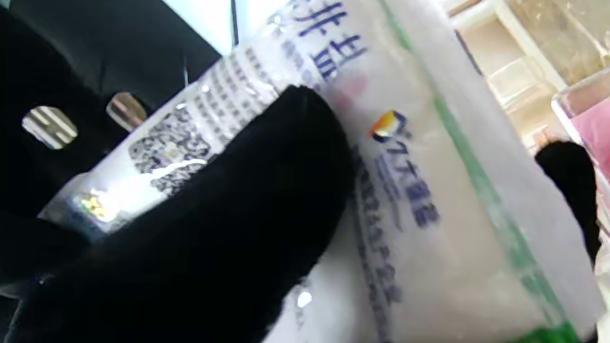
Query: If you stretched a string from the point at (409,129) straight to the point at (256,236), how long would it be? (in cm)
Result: 3
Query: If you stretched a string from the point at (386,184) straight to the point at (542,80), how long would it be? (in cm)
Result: 71
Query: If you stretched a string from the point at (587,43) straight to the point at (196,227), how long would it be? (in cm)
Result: 45
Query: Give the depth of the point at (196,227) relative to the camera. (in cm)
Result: 7
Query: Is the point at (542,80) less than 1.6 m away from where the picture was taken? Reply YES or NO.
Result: YES
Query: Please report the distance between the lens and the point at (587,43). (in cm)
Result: 40
